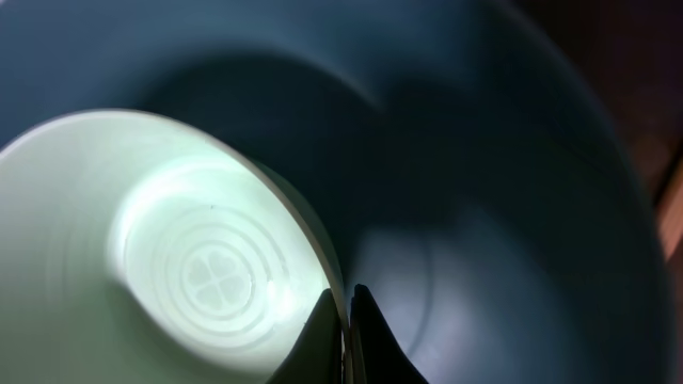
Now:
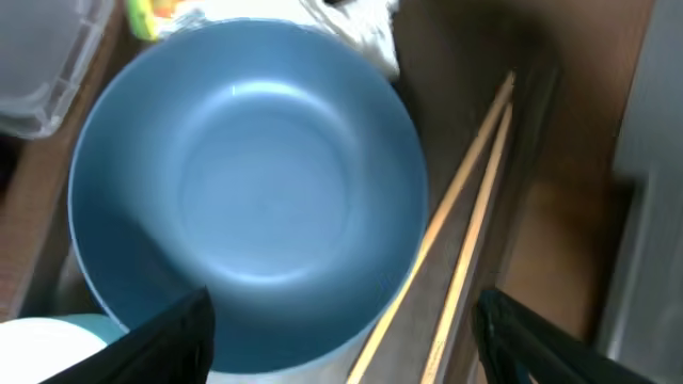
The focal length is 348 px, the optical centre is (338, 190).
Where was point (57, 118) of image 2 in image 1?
out of view
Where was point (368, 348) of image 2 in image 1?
out of view
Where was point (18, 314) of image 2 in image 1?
out of view
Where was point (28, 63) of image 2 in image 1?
out of view
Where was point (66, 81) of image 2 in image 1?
out of view
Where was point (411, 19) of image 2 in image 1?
out of view
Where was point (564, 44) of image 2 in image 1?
out of view
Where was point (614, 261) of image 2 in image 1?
out of view
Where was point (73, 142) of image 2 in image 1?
out of view
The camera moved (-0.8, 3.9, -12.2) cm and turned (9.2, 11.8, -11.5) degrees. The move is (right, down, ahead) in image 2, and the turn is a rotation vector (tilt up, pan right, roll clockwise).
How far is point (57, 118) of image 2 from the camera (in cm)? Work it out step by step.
In image 1: out of view, so can't triangulate
Estimated depth ~ 24.0 cm
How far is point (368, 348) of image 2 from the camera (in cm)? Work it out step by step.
In image 1: out of view, so can't triangulate
Estimated depth ~ 23.3 cm
